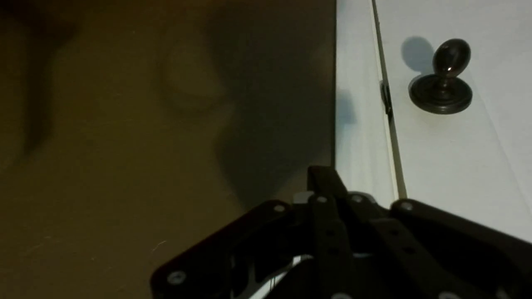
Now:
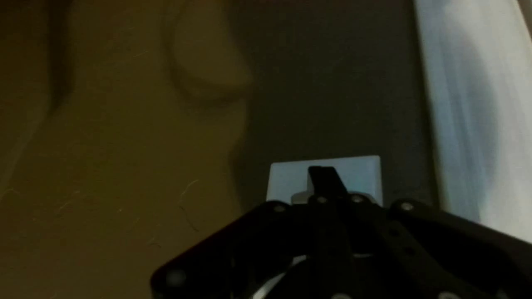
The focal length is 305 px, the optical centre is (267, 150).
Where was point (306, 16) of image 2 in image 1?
[264, 125]
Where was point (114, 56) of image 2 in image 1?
[97, 116]
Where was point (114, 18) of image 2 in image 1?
[101, 80]
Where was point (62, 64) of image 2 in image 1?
[41, 110]
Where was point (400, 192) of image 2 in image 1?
hidden
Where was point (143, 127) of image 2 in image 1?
[121, 187]
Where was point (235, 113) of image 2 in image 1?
[203, 190]
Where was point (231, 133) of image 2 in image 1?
[198, 206]
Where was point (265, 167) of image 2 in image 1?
hidden
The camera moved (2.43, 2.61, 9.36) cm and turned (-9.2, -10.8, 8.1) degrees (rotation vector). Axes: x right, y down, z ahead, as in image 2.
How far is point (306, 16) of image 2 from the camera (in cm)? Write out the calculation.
In image 1: (264, 125)
Lens distortion: small
Without the rotation = (264, 125) rotated by (9.2, 10.8, -8.1) degrees = (315, 70)
Disparity in y = 70 - 16 = 54 px
Pixels from centre = 70 - 150 = -80 px
Depth = (focal length · move down - pixels from centre · move ahead) / disparity = (305 · 2.61 - (-80) · 9.36) / 54 = (796.05 - (-748.8)) / 54 = 1544.85 / 54 = 28.6 cm
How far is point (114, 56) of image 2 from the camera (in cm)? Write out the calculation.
In image 1: (97, 116)
Lens distortion: small
Without the rotation = (97, 116) rotated by (9.2, 10.8, -8.1) degrees = (157, 89)
Disparity in x = 157 - 114 = 43 px
Pixels from centre = 157 - 267 = -110 px
Depth = (focal length · move right - pixels from centre · move ahead) / disparity = (305 · 2.43 - (-110) · 9.36) / 43 = (741.15 - (-1029.6)) / 43 = 1770.75 / 43 = 41.2 cm
